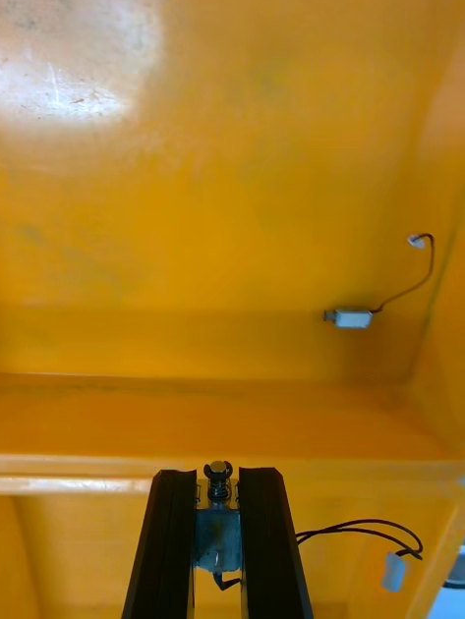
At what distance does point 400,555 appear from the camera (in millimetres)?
292

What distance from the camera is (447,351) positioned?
23.8 centimetres

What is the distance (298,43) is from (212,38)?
42 mm

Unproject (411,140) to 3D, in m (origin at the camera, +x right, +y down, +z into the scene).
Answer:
(0.097, -0.091, 0.207)

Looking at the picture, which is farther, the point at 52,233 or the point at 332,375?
the point at 332,375

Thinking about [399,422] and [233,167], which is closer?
[233,167]

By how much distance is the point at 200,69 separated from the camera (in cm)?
18.7

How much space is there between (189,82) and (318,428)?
0.206 m

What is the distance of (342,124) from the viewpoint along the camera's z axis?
20.2cm

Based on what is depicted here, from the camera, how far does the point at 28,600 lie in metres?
0.343

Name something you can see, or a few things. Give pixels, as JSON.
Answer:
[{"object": "black cable", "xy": [359, 529]}]

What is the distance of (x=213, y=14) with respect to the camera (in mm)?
178

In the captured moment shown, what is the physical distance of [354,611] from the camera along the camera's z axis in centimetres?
37.5

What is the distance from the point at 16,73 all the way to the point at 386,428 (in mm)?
283

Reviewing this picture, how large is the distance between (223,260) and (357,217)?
0.268 ft

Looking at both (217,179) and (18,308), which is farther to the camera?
(18,308)

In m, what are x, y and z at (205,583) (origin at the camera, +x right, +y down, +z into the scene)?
(-0.025, 0.258, 0.366)

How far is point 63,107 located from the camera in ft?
0.623
